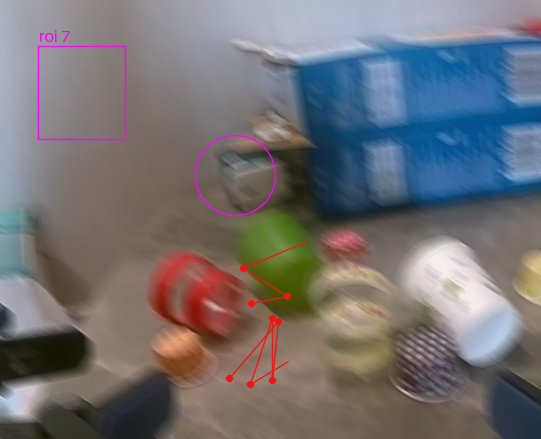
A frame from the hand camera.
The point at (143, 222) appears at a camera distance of 35.5 inches.
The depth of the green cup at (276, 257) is 17.1 inches.
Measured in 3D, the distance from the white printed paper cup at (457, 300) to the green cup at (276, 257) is 6.8 inches.
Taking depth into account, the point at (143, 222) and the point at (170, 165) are 4.9 inches apart.
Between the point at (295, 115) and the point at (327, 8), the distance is 11.8 inches.
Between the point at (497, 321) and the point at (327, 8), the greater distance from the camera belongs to the point at (327, 8).
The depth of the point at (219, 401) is 13.9 inches.
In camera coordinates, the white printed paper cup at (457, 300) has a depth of 12.4 inches.
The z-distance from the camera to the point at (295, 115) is 22.1 inches.
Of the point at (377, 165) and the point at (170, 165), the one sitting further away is the point at (170, 165).
